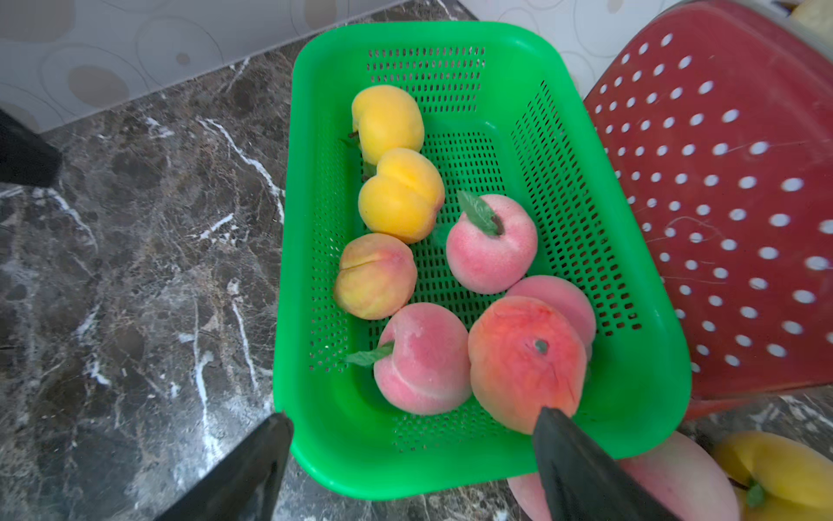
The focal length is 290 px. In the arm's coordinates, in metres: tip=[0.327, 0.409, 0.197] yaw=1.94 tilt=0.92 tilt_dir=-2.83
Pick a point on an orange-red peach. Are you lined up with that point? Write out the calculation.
Orange-red peach: pixel (525, 361)
Going straight down, the gripper lands at: (402, 416)
Gap right in the picture ≈ 0.064 m
Gap up in the picture ≈ 0.027 m
Picture right, in the arm's axes = (cos(yaw), sin(yaw)) = (cos(1.94), sin(1.94)) = (-0.361, 0.933)
Picture up, in the arm's axes = (-sin(yaw), cos(yaw)) = (-0.933, -0.361)
Move = gap right × picture right + gap up × picture up = 0.064 × (-0.361, 0.933) + 0.027 × (-0.933, -0.361) = (-0.048, 0.050) m
Target = tip + move = (0.327, 0.409) + (-0.048, 0.050) = (0.279, 0.459) m
Length of the move = √((-0.048)² + 0.050²) = 0.069 m
Lined up (within 0.02 m)? 0.069 ≥ 0.02, so no
